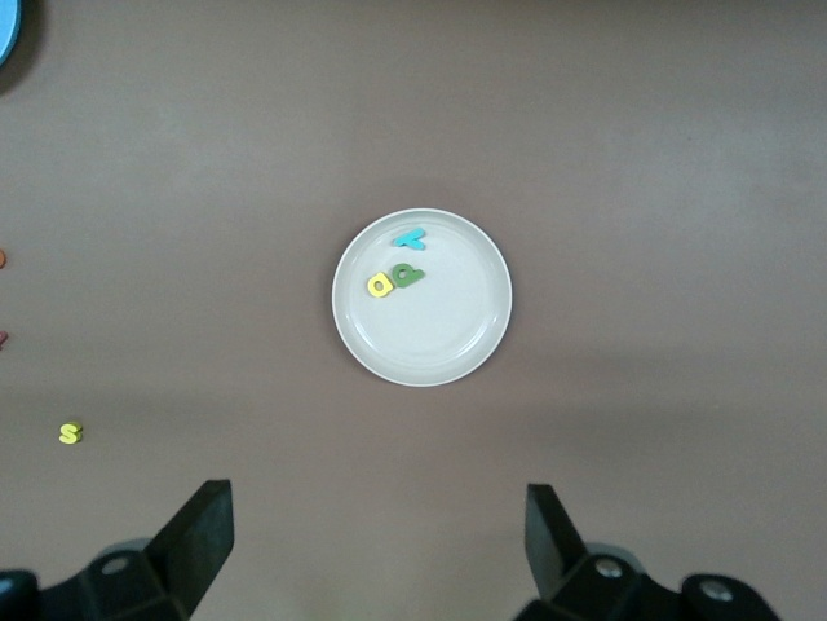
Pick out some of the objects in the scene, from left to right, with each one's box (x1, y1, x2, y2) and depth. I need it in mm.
yellow letter: [59, 422, 83, 445]; 586 mm
white plate: [332, 208, 512, 387]; 580 mm
yellow letter: [367, 272, 394, 298]; 569 mm
blue letter: [393, 228, 425, 250]; 559 mm

